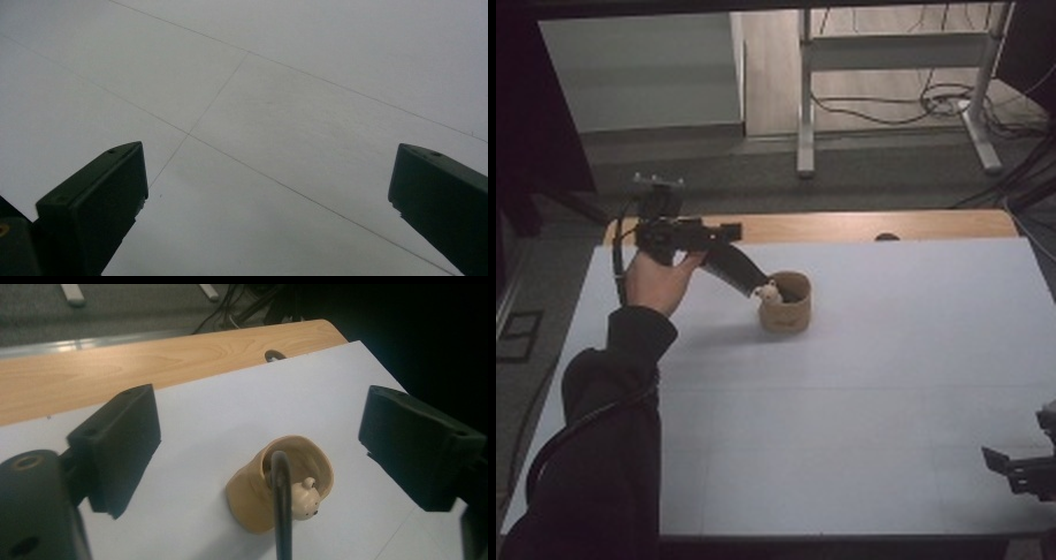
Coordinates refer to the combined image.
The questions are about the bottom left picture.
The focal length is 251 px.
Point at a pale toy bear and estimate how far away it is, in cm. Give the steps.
Pixel: (303, 497)
Edge pixels: (306, 479), (306, 519)
Apparent size = 519 - 479 = 40 px
Actual size ≈ 2.8 cm
Distance from the camera = focal length * actual size / apparent size = 251 * 2.8 / 40 = 17.6 cm
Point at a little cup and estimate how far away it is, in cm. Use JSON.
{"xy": [271, 495], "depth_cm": 20.0}
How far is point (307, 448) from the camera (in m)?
0.25
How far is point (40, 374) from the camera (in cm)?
28.0
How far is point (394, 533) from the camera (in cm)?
32.2
